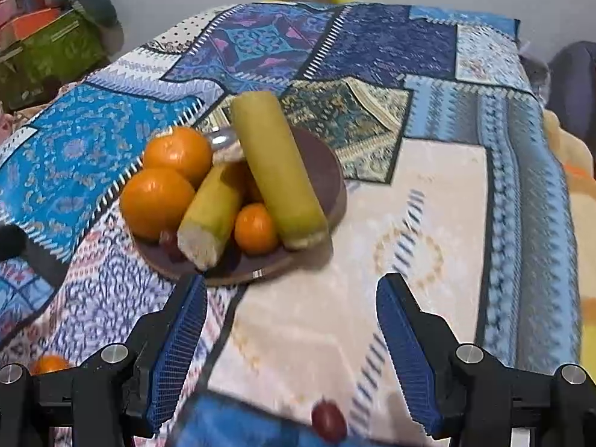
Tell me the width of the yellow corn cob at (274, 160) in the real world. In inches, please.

about 1.4 inches

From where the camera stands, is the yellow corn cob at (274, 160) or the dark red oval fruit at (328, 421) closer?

the dark red oval fruit

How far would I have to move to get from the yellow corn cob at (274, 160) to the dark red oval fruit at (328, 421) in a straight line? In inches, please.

about 6.8 inches

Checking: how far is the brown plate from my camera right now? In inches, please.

about 10.7 inches

